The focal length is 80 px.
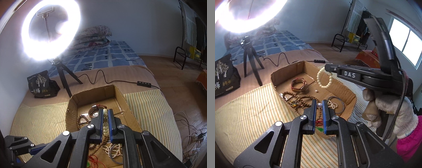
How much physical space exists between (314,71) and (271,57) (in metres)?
0.313

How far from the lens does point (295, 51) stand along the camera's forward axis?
1.685 feet

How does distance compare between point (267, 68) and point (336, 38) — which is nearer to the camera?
point (267, 68)

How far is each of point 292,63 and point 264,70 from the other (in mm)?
157

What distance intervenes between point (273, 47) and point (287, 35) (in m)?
0.485

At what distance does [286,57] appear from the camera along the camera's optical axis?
43.0cm

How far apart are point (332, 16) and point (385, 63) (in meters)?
2.080

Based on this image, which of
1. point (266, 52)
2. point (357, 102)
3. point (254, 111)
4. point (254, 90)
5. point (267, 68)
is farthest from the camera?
point (266, 52)

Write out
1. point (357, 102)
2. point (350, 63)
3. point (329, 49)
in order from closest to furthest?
point (357, 102) → point (350, 63) → point (329, 49)

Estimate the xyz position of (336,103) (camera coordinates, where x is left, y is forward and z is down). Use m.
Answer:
(-0.065, 0.275, 0.078)

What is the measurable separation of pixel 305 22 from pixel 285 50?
124.0 cm

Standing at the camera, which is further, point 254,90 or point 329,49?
point 329,49

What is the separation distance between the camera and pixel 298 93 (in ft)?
0.889

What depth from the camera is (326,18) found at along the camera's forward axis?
1.439 metres

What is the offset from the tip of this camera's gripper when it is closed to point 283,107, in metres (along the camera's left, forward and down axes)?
(0.109, 0.094, 0.046)

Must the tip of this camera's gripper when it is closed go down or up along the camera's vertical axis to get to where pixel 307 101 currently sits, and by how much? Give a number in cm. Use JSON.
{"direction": "down", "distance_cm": 3.1}

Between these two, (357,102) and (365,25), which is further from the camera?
(365,25)

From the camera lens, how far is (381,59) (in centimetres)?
7.2

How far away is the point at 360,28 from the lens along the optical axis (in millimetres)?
1563

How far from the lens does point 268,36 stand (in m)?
0.748

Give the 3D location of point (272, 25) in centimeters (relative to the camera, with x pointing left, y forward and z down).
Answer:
(55.0, 66.1, -68.5)

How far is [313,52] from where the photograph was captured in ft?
1.822

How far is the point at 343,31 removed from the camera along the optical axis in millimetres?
1643

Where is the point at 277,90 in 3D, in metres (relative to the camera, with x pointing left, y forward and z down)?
(0.144, 0.255, 0.032)

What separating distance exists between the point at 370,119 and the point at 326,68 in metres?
0.144

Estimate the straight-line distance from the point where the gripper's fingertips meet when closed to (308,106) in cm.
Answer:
12.4

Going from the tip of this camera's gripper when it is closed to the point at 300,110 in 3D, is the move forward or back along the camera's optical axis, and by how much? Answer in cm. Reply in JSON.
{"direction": "forward", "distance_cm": 9.7}
